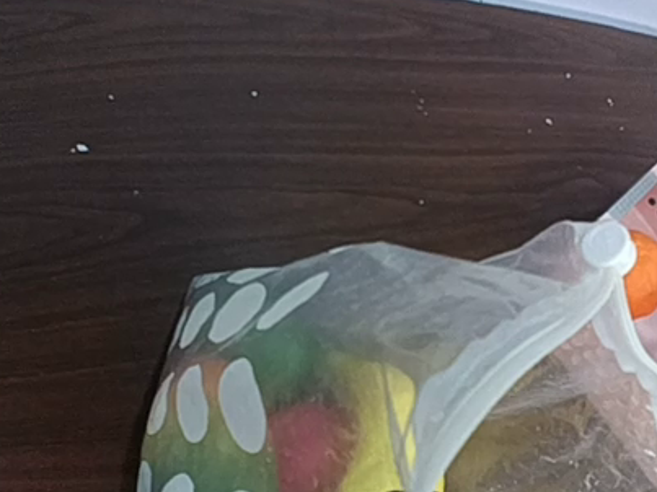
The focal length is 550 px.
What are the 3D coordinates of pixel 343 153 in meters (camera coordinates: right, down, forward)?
(0.011, -0.070, 0.414)

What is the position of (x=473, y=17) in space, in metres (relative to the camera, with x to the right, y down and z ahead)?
(0.147, -0.241, 0.525)

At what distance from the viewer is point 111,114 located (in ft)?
1.24

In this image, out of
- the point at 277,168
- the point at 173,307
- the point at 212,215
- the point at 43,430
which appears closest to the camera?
the point at 43,430

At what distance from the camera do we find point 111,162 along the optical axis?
14.29 inches

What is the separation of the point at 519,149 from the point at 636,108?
0.21 m

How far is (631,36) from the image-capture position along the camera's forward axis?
2.004 ft

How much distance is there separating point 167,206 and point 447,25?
0.33 metres

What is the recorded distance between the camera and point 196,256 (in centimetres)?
35.3

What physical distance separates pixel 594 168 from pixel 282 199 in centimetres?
30.6

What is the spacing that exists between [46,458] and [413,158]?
0.34 meters

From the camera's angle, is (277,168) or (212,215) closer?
(212,215)

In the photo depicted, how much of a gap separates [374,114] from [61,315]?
0.28 metres

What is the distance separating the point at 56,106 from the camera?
1.207 feet

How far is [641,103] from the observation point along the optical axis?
1.818 ft

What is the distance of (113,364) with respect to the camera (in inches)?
12.30

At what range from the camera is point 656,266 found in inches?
14.14

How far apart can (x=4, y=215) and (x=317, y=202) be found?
0.22m

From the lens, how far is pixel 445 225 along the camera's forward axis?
41.1cm

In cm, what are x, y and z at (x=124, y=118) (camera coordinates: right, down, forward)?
(-15.1, -9.2, 37.9)

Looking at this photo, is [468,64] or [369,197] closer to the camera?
[369,197]

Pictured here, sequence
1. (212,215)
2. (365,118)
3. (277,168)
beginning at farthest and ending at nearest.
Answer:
(365,118) → (277,168) → (212,215)

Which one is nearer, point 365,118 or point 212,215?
point 212,215
